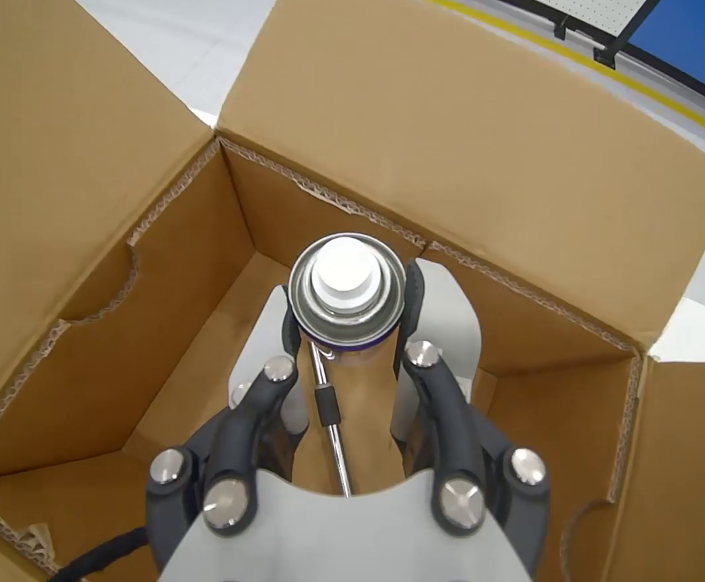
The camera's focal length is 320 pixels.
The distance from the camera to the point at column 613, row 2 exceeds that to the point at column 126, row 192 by 1226 mm.
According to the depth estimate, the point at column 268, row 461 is 77 mm from the camera.
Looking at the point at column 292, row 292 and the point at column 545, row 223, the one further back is the point at column 545, row 223.
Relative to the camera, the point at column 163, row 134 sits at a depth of 181 mm.
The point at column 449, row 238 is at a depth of 192 mm.
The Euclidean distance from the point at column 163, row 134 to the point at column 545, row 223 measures 234 mm.
